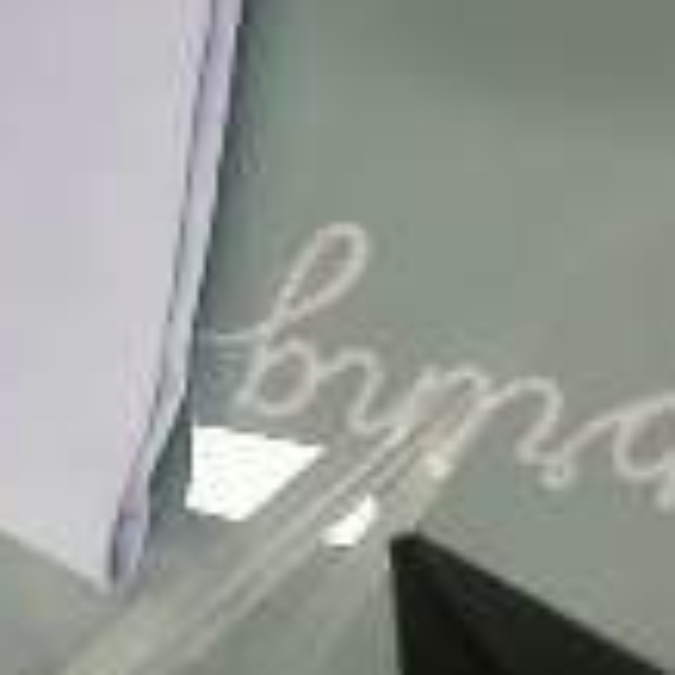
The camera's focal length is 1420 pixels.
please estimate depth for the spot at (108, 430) 25.9 centimeters
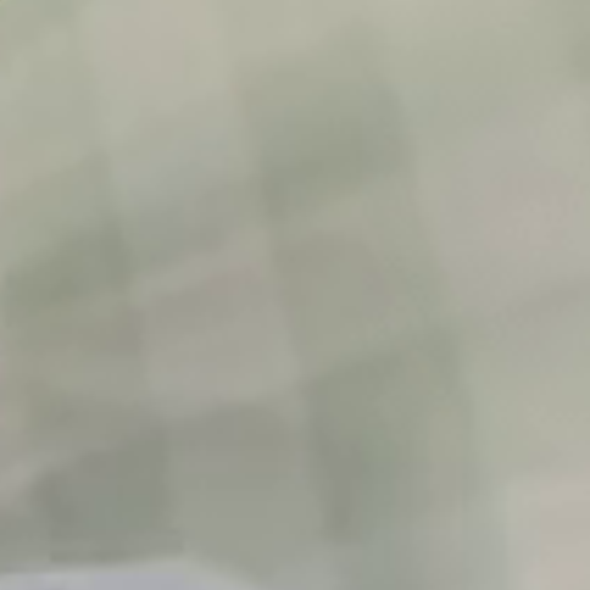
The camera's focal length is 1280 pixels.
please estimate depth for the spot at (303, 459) 29.8 centimeters
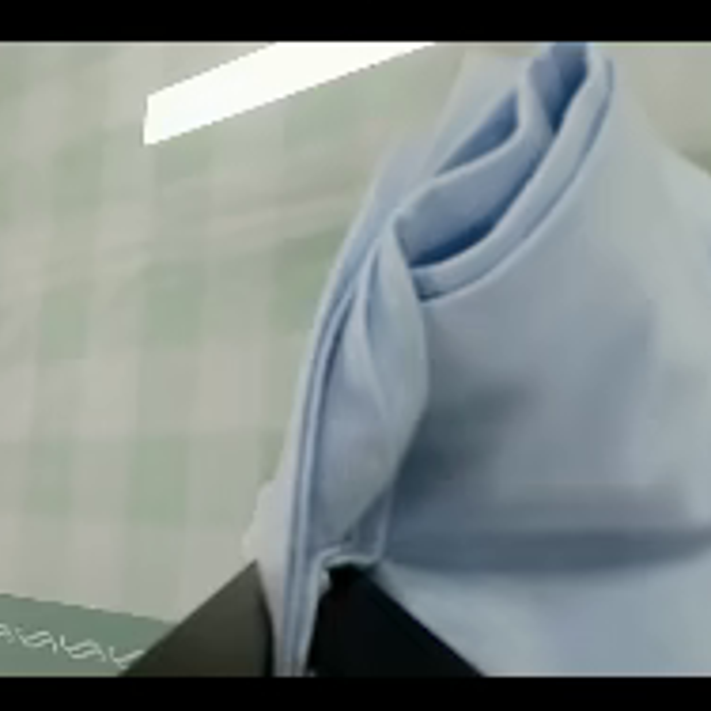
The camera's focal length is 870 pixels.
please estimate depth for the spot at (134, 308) 38.8 centimeters
